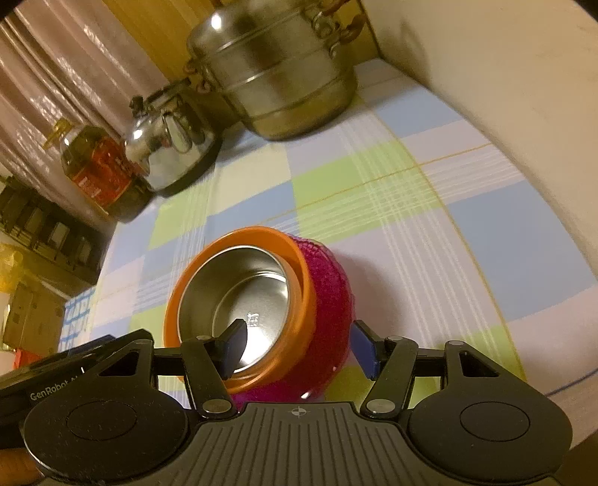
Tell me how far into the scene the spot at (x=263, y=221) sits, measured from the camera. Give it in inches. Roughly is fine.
around 16 in

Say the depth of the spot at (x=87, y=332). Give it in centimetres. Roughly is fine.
around 46 cm

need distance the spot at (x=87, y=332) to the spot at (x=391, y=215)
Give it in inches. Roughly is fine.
around 24 in

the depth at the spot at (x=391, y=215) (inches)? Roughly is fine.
around 12 in

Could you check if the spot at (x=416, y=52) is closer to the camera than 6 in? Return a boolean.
false

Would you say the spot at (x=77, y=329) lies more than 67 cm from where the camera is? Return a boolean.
true

